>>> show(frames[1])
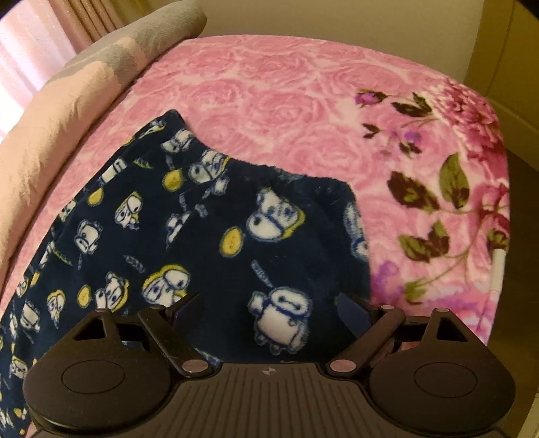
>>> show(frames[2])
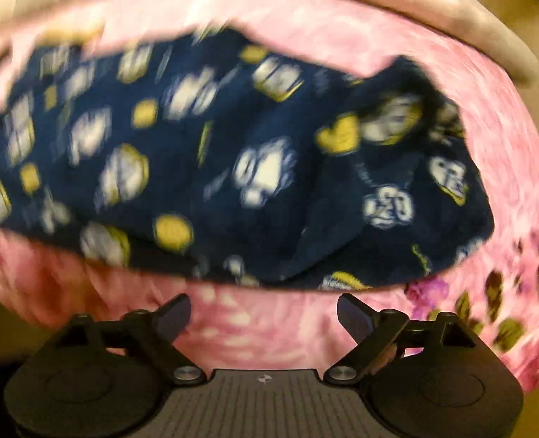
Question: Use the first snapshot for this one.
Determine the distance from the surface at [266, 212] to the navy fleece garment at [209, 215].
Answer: Approximately 6.4cm.

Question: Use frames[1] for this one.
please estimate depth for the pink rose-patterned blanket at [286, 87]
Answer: Approximately 35.1cm.

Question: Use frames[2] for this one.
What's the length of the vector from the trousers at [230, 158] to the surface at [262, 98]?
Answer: Approximately 7.9cm.

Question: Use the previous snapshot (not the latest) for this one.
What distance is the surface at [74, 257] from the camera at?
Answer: Approximately 29.0cm.

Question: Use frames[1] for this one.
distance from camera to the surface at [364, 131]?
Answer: Approximately 28.7cm.

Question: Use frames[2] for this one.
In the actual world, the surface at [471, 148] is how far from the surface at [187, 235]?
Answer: Approximately 38.6cm.

